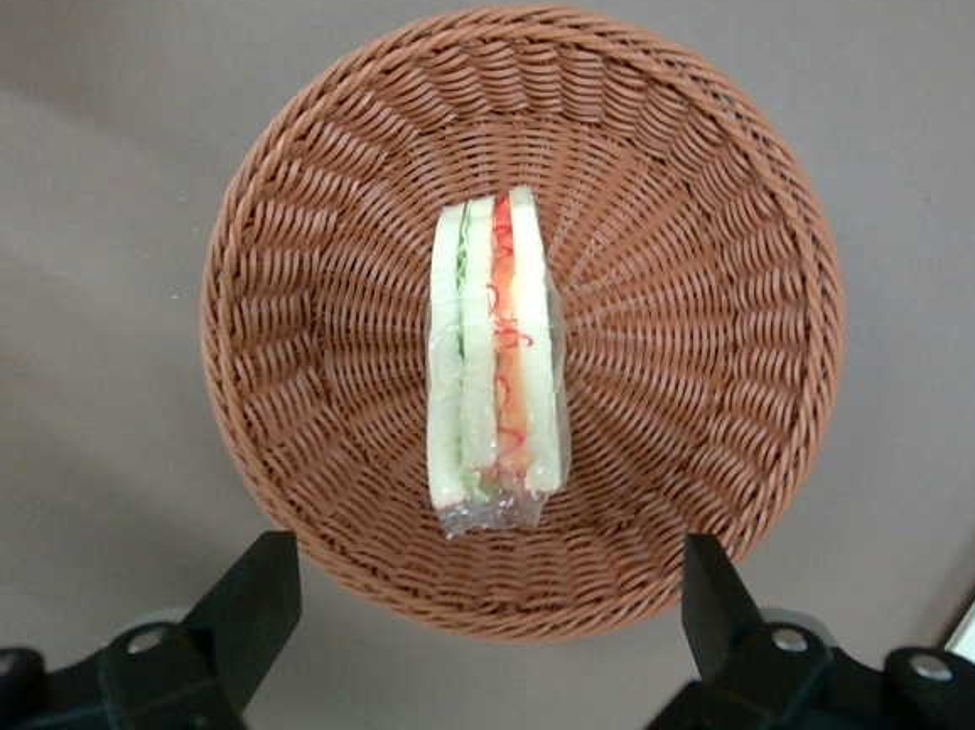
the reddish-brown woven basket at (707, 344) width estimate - 0.290 m
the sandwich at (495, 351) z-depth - 0.254 m
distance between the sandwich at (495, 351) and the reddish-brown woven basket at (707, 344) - 0.129 m
